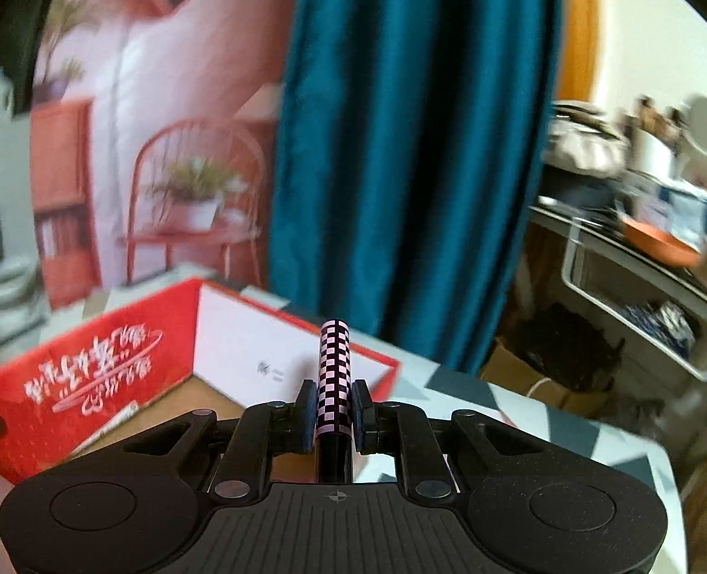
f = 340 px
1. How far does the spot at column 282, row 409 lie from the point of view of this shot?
From where the picture was taken, the spot at column 282, row 409 is about 4 inches away.
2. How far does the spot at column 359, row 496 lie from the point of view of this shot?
From where the picture was taken, the spot at column 359, row 496 is about 2 inches away.
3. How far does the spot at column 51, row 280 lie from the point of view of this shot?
From where the picture was taken, the spot at column 51, row 280 is about 30 inches away.
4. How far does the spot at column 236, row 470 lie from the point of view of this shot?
From where the picture was taken, the spot at column 236, row 470 is about 2 inches away.
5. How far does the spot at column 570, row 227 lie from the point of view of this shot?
From where the picture was taken, the spot at column 570, row 227 is about 20 inches away.
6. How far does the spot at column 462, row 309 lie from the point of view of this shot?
From where the picture was taken, the spot at column 462, row 309 is about 24 inches away.
